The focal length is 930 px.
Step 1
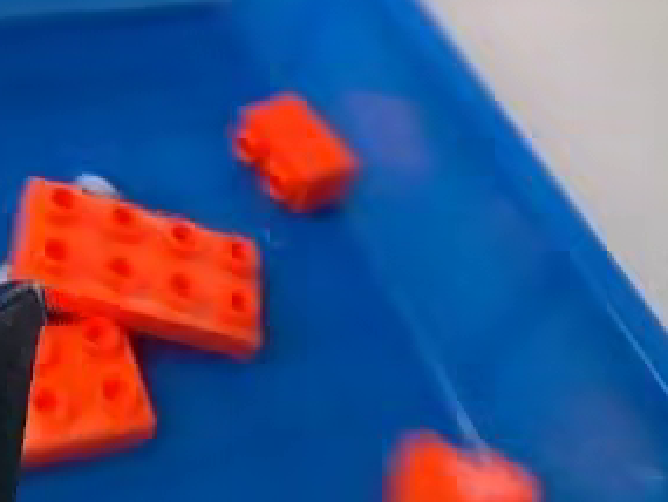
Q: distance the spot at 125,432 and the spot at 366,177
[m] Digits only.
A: 0.104
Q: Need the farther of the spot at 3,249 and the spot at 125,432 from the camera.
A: spot at 3,249
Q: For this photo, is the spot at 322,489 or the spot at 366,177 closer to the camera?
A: spot at 322,489
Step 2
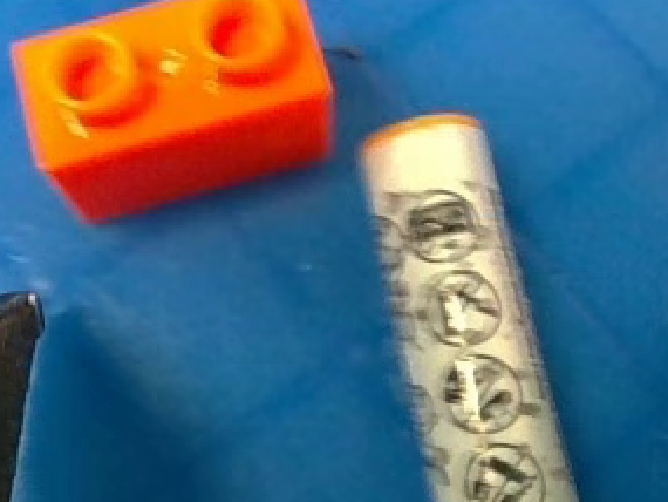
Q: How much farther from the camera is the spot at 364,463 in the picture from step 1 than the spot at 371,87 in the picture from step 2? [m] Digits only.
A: 0.099
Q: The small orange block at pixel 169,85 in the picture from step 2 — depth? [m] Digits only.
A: 0.100
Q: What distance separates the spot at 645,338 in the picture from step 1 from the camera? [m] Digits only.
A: 0.190
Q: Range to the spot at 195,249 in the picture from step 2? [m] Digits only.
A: 0.112
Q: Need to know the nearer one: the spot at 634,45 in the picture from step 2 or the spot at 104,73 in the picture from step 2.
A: spot at 104,73 in the picture from step 2
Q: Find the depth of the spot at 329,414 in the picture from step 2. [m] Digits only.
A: 0.107
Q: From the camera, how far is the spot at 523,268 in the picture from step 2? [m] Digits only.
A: 0.113
